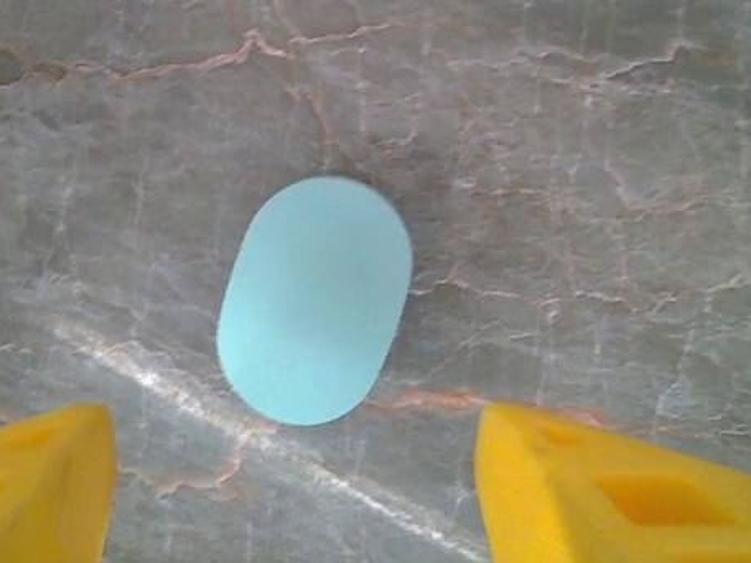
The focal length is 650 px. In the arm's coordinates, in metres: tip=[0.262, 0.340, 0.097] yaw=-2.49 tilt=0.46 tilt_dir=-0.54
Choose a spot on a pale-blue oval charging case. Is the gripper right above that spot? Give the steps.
Pale-blue oval charging case: pixel (312, 300)
Going straight down, the gripper lands at: (338, 339)
Gap right in the image: about -0.007 m
Gap up in the image: about 0.009 m
Image right, in the arm's axes = (cos(yaw), sin(yaw)) = (cos(-2.49), sin(-2.49)) = (-0.795, -0.606)
Image up, in the arm's axes = (-sin(yaw), cos(yaw)) = (0.606, -0.795)
Move = gap right * image right + gap up * image up = -0.007 * (-0.795, -0.606) + 0.009 * (0.606, -0.795) = (0.011, -0.003) m
Target = tip + move = (0.262, 0.340) + (0.011, -0.003) = (0.273, 0.337) m
Distance to move = sqrt(0.011^2 + (-0.003)^2) = 0.011 m
Lined up (within 0.02 m)? 0.011 < 0.02, so yes
